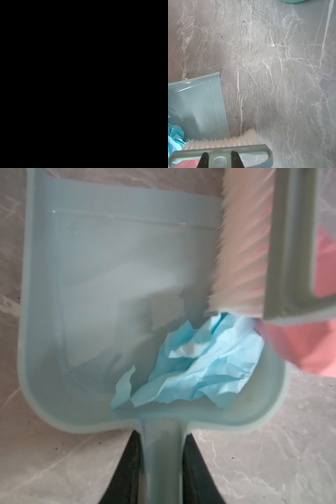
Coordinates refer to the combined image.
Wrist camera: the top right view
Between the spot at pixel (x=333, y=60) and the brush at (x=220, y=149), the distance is 19.2cm.
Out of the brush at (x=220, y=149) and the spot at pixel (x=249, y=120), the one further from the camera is the spot at pixel (x=249, y=120).
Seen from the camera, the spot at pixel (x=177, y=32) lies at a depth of 21.1cm.
